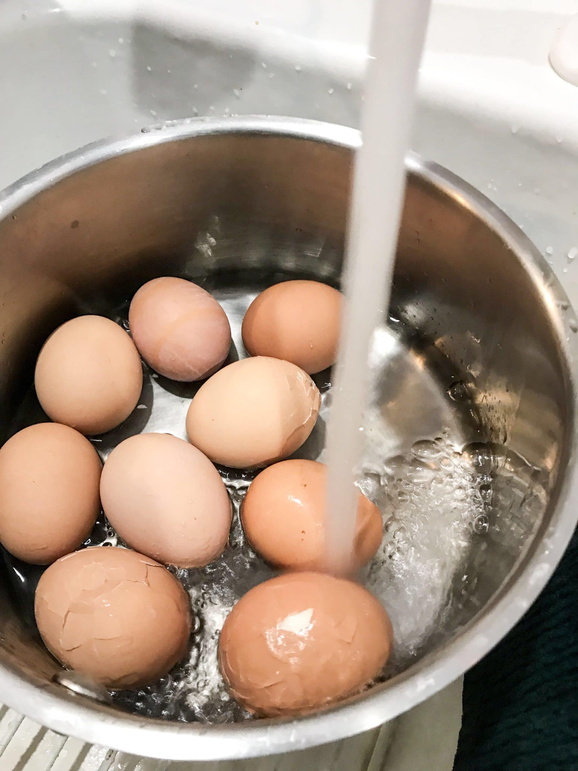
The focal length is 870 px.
[INFO] distant one of the brown egg at (302, 644), the spot at (554, 126): The spot at (554, 126)
[INFO] the spot at (296, 163) range from camera: 0.340 m
[INFO] the spot at (554, 126) distance from the brown egg at (302, 644): 0.214 m
